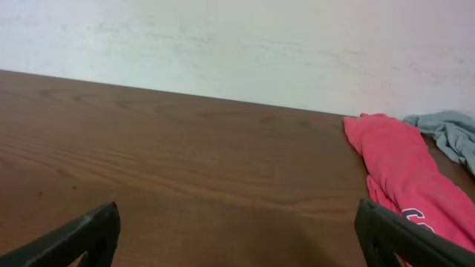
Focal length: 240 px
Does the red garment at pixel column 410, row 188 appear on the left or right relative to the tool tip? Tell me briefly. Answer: I'm going with right.
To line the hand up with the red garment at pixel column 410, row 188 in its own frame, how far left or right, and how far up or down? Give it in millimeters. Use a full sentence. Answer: The gripper should go 239 mm to the right and 135 mm down.
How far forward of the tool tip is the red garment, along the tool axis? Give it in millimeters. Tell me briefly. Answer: Approx. 197 mm.
